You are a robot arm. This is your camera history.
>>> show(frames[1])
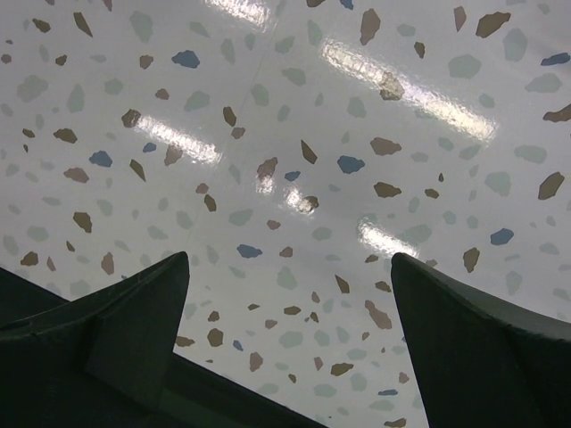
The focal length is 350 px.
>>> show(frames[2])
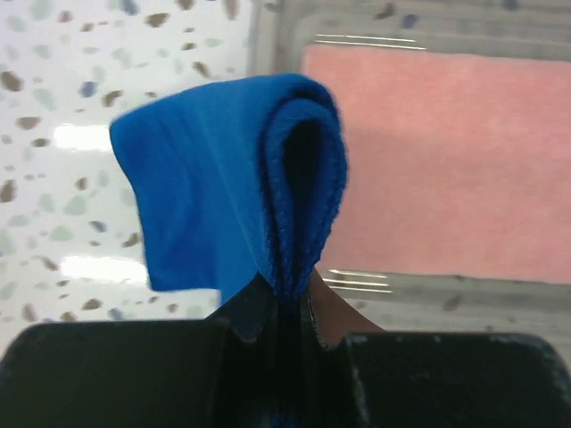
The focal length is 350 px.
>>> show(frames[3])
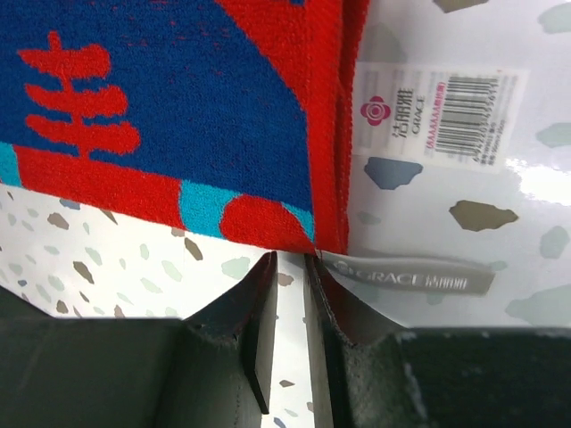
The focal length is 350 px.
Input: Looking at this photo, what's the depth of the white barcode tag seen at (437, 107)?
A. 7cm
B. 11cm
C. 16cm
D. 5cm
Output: B
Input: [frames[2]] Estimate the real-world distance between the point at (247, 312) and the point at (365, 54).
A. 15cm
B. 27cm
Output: B
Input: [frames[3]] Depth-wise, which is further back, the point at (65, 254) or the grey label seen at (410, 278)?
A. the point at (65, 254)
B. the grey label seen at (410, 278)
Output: A
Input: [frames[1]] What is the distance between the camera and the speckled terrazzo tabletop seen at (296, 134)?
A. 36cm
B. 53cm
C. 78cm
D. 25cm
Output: D
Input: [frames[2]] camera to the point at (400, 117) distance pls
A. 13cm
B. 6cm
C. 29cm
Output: C
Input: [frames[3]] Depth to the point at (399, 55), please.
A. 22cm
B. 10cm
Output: B
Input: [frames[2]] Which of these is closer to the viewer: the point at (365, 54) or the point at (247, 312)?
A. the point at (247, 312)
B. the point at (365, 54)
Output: A
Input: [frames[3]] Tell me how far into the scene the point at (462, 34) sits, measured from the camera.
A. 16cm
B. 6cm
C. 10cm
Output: C
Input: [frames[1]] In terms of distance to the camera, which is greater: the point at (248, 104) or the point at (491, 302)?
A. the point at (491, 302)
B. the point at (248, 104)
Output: B
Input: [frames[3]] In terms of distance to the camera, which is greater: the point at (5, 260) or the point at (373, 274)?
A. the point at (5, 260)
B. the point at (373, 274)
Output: A
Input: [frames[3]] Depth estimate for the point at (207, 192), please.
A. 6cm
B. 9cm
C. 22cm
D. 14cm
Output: D
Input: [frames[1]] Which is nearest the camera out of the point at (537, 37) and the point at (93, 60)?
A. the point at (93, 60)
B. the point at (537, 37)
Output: B
